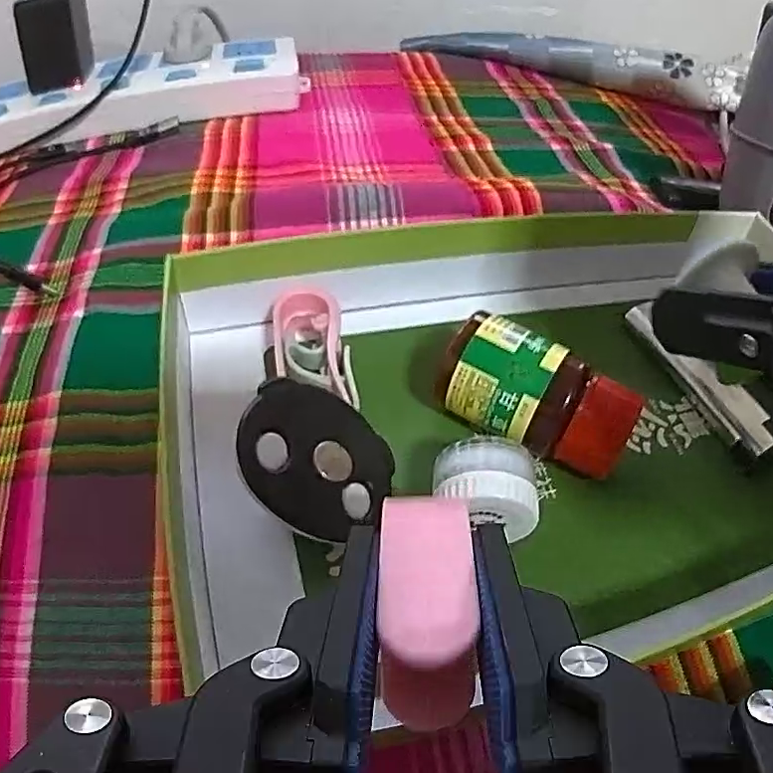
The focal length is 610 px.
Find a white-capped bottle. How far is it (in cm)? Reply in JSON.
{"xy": [488, 482], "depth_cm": 14.5}
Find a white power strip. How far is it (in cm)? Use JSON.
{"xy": [113, 98], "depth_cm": 29.4}
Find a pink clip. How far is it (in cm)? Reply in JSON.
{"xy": [307, 332], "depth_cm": 18.6}
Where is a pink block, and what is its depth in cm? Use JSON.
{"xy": [427, 606], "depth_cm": 10.7}
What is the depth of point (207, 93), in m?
0.309
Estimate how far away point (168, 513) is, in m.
0.122
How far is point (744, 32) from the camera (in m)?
0.579
